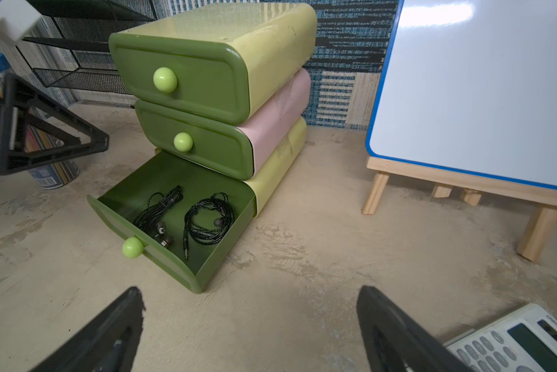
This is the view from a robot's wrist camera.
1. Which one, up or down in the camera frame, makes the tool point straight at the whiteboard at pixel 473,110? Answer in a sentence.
It has to go up to point at the whiteboard.
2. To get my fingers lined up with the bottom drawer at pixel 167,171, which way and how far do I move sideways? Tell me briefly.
160 mm to the left, more or less.
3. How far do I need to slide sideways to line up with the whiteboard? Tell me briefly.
249 mm to the right.
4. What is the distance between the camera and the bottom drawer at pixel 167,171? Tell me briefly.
Approximately 418 mm.
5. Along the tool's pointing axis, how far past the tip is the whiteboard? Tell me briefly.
195 mm along the approach axis.
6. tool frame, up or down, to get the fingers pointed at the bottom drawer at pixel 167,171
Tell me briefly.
It's down in the gripper's frame.
